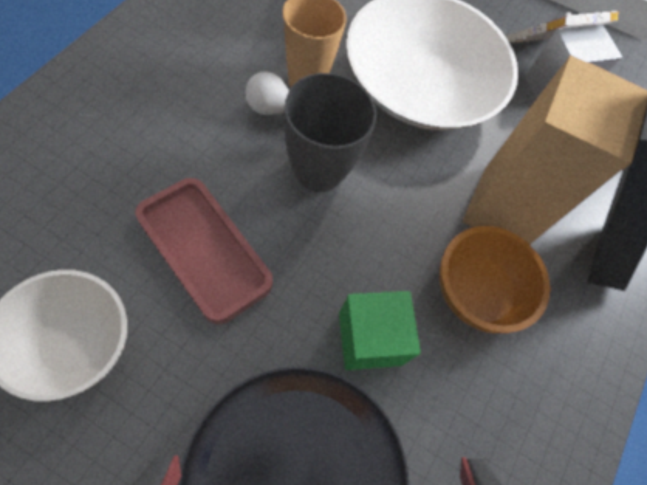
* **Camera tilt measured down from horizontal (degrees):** 64
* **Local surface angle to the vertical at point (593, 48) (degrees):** 90
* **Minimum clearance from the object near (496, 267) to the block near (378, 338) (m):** 0.03
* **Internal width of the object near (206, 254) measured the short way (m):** 0.05
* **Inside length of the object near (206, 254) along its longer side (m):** 0.11
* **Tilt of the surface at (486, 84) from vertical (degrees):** 46
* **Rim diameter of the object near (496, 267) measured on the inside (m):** 0.08
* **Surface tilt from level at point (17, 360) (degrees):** 54
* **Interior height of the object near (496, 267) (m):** 0.03
